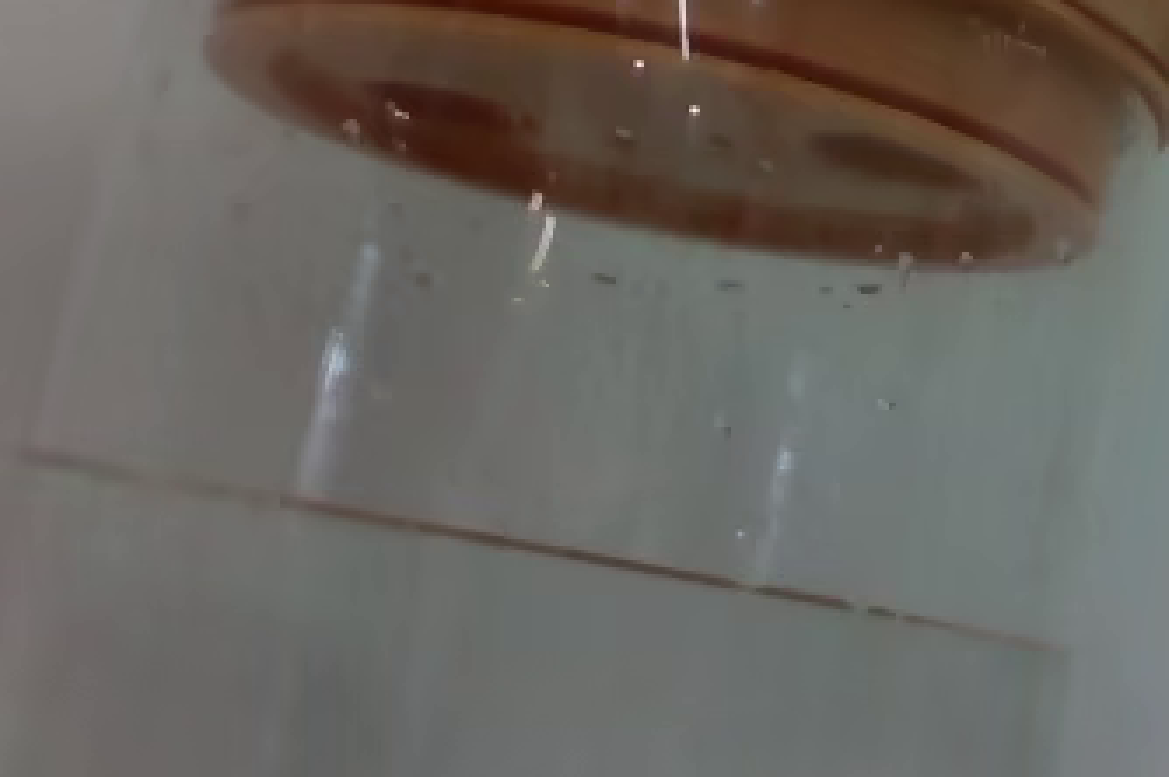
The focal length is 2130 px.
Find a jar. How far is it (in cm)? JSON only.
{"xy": [558, 453], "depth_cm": 35.7}
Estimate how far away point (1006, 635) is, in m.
0.40
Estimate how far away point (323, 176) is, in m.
0.35
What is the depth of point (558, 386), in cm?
35.8
